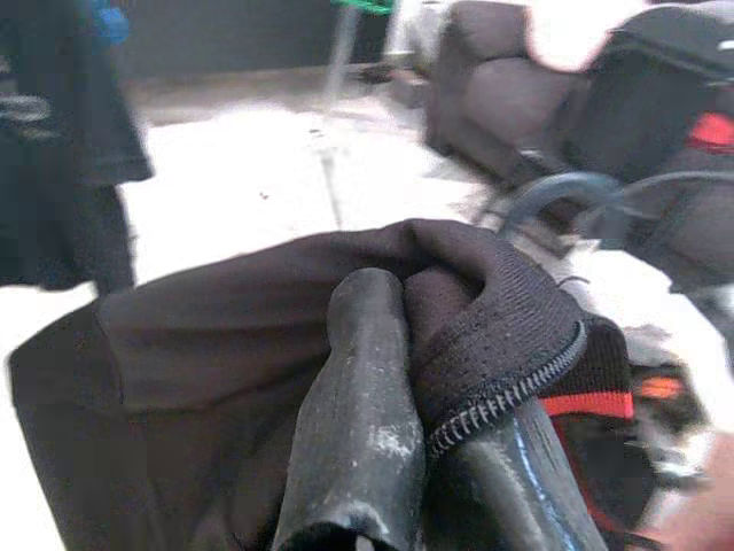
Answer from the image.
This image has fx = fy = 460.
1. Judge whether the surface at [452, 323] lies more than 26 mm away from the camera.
Yes
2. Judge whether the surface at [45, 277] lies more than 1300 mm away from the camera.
No
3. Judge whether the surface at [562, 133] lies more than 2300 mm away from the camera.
No
